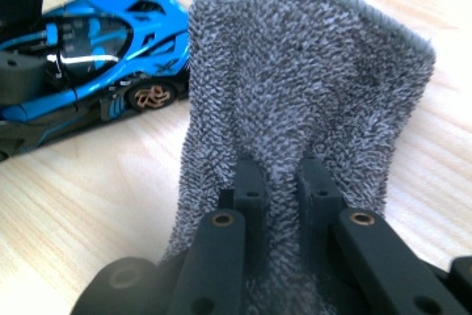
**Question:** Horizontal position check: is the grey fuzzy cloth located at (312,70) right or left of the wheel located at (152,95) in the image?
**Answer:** right

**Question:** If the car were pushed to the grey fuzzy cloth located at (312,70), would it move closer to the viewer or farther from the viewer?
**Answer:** closer

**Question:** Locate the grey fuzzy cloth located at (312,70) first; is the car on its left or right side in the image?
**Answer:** left

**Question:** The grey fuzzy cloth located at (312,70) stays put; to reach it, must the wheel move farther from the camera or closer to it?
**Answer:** closer

